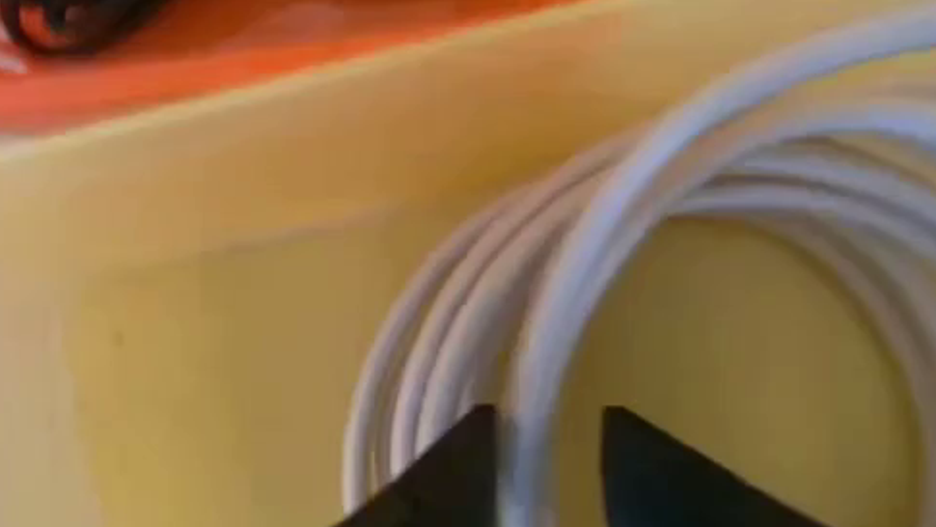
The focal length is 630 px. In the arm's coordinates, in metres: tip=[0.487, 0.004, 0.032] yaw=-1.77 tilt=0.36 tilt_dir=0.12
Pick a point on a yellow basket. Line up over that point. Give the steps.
Yellow basket: pixel (170, 329)
Spot straight below the gripper: (555, 431)
Error right in the image ≈ -0.099 m
Error up in the image ≈ 0.017 m
Image right, in the arm's axes = (cos(yaw), sin(yaw)) = (cos(-1.77), sin(-1.77)) = (-0.198, -0.980)
Image up, in the arm's axes = (-sin(yaw), cos(yaw)) = (0.980, -0.198)
Move = error right × image right + error up × image up = -0.099 × (-0.198, -0.980) + 0.017 × (0.980, -0.198) = (0.036, 0.094) m
New position = tip + move = (0.487, 0.004) + (0.036, 0.094) = (0.523, 0.098) m
Distance to move = √(0.036² + 0.094²) = 0.101 m
Lined up to begin with (within 0.02 m)? 0.101 ≥ 0.02, so no
